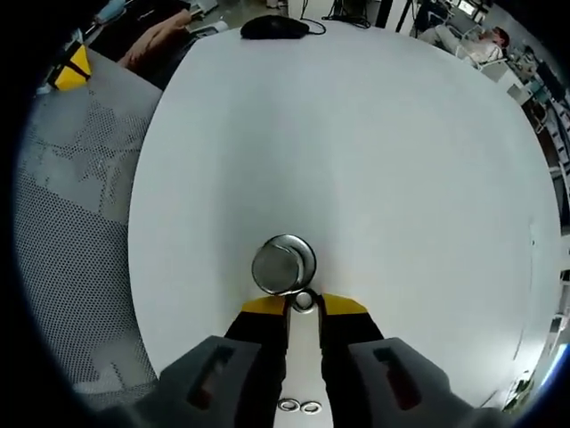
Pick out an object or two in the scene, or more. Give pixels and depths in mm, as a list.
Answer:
- white table (356, 134): 155 mm

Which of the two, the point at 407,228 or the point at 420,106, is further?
the point at 420,106

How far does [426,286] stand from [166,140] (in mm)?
293

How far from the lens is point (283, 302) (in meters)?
0.09

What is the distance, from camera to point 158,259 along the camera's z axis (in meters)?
0.13

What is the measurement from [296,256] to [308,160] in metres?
0.10

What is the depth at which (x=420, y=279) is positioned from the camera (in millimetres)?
126

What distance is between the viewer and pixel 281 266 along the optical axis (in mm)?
64

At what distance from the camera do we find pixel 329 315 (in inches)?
3.26

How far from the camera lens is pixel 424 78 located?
18.4cm

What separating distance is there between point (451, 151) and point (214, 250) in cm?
26.5

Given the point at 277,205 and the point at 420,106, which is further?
the point at 420,106

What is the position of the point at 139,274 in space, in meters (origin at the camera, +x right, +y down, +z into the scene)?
(-0.151, 0.059, 0.127)

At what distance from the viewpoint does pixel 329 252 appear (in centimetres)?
13.3

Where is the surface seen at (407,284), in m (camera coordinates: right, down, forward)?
(0.090, 0.059, 0.126)

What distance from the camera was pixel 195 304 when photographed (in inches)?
4.87

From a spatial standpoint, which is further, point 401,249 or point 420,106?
point 420,106

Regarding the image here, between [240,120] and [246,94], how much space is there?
4.1 centimetres
